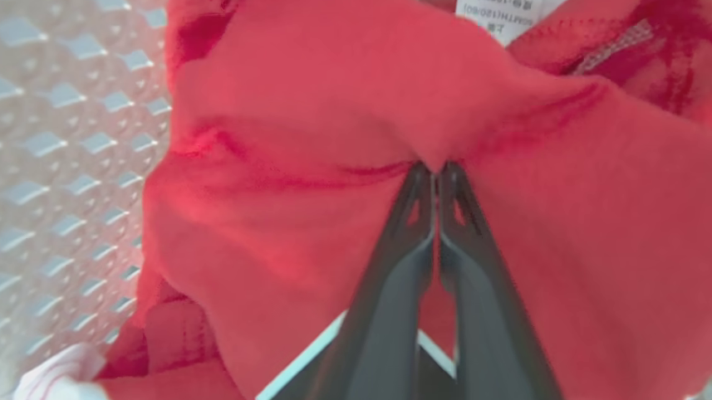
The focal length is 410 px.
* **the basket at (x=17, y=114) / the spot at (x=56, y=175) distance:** 21mm
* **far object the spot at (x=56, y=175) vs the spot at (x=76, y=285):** The spot at (x=76, y=285)
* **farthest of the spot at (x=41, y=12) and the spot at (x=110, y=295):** The spot at (x=110, y=295)
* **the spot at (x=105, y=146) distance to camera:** 122mm
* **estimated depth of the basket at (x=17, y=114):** 97mm
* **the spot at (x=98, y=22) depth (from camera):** 99mm
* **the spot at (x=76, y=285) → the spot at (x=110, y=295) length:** 17mm
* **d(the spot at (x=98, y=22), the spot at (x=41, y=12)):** 12mm
